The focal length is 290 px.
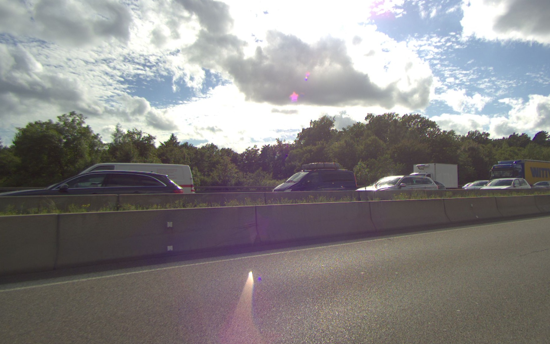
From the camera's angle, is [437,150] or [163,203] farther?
[437,150]

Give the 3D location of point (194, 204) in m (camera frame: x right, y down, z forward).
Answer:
(-1.67, 0.64, 6.14)

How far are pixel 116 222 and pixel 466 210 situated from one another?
11.1 m

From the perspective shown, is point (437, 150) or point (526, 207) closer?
point (526, 207)

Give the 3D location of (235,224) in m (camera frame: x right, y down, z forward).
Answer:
(-0.82, 1.06, 6.22)

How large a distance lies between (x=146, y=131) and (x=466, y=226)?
34704 mm

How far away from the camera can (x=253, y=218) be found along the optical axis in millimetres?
6416

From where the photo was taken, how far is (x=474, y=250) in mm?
5790

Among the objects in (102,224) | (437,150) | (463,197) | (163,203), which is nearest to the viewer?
(102,224)

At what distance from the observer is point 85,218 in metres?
4.93

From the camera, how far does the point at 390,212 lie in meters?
8.53

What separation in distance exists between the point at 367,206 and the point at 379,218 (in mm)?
527

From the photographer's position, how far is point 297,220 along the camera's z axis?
22.7ft

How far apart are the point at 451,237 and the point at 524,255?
155 centimetres

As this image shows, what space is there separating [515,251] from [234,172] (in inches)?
1329

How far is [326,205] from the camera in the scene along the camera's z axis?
7.45 m

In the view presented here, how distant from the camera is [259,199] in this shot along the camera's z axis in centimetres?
776

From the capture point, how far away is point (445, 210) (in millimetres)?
9880

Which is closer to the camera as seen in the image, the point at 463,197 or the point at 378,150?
the point at 463,197

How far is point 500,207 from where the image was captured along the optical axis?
38.4 feet

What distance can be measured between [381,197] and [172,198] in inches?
269

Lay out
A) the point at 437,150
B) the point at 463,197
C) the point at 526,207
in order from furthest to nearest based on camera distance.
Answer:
1. the point at 437,150
2. the point at 526,207
3. the point at 463,197

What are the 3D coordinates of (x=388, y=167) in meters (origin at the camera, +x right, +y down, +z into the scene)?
(19.87, -0.81, 51.15)
